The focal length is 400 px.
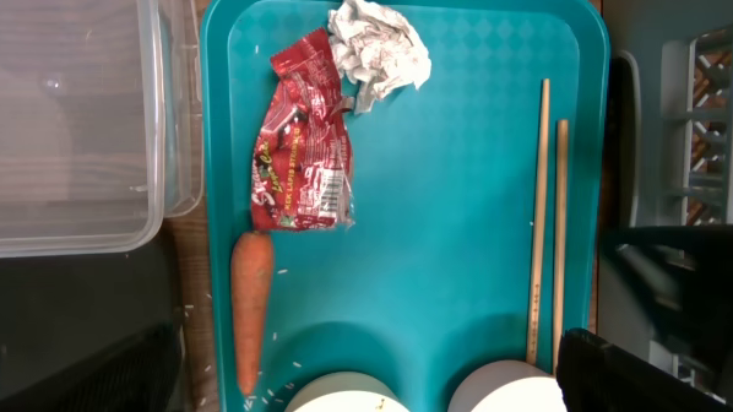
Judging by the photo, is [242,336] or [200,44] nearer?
[200,44]

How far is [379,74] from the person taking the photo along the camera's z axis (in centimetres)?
24.4

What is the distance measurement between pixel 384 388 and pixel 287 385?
79 millimetres

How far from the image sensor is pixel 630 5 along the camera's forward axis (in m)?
0.29

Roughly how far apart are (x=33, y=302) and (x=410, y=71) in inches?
12.13

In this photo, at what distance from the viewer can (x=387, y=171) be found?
0.31 meters

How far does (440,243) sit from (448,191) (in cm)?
4.2

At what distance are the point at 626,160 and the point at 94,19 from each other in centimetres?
40.6

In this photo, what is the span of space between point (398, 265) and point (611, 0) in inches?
10.57

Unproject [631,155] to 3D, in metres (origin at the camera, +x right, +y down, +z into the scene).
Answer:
(0.207, -0.040, 0.306)

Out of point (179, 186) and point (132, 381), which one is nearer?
point (132, 381)

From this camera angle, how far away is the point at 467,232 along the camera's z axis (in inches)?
12.81

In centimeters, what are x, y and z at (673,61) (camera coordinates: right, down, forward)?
(21.1, -9.9, 26.7)

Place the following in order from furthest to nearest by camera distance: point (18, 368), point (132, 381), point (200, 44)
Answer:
point (18, 368)
point (200, 44)
point (132, 381)

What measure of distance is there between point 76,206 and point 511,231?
0.33 metres

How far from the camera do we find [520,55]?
31.0 centimetres

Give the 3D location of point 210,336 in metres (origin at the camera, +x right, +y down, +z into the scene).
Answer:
(-0.122, 0.102, 0.311)

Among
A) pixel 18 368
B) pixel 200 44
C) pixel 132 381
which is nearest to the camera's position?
pixel 132 381

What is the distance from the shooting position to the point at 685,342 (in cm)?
18.5

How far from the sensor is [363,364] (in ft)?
1.08

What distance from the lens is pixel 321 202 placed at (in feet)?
0.93

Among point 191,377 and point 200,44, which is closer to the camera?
point 200,44

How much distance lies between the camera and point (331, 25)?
10.58 inches
